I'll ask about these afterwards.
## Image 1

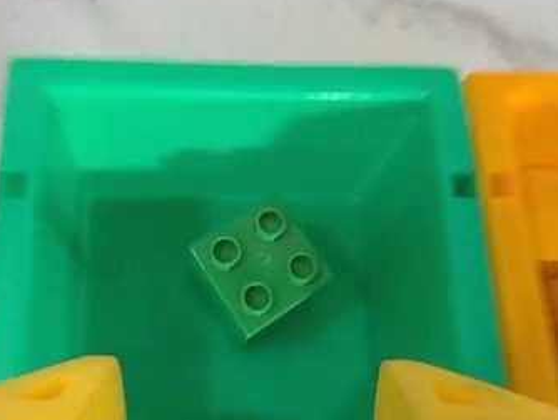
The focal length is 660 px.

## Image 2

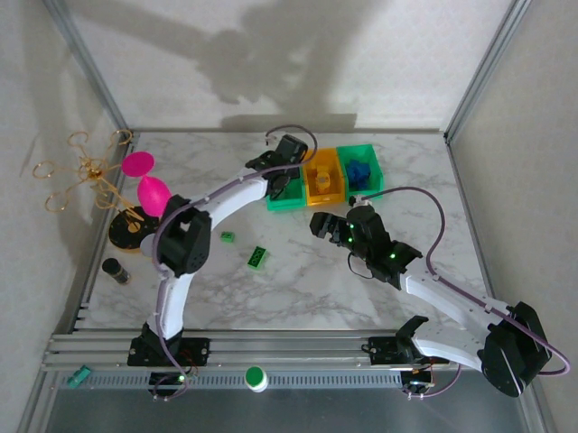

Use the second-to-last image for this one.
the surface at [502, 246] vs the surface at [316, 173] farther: the surface at [316, 173]
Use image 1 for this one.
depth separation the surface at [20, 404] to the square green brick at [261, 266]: 11.7cm
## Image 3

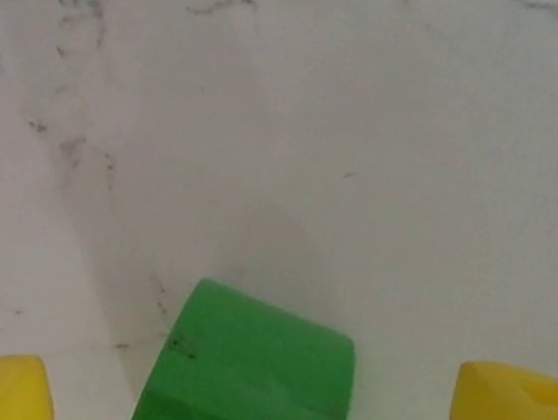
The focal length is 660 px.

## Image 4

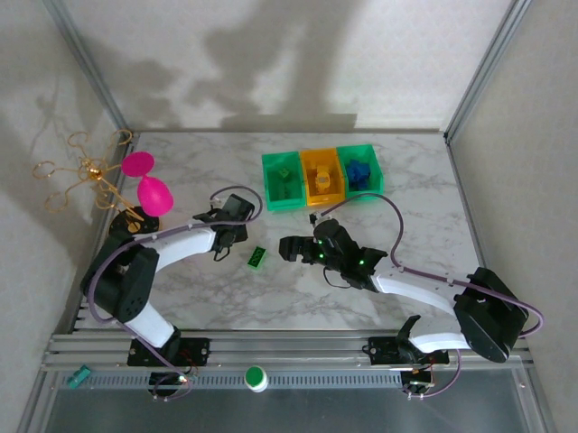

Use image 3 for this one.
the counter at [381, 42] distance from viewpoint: 13.1cm
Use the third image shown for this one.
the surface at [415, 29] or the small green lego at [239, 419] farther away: the surface at [415, 29]
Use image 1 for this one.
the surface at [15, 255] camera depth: 14.9cm
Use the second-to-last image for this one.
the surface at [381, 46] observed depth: 13.1cm
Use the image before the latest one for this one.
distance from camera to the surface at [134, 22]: 13.1cm
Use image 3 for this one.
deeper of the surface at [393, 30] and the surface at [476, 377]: the surface at [393, 30]
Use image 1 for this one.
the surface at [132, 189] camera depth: 22.9cm
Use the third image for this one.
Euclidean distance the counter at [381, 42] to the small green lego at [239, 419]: 7.7cm
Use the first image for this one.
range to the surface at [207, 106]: 17.5cm
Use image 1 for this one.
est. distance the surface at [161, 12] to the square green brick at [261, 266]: 12.7cm
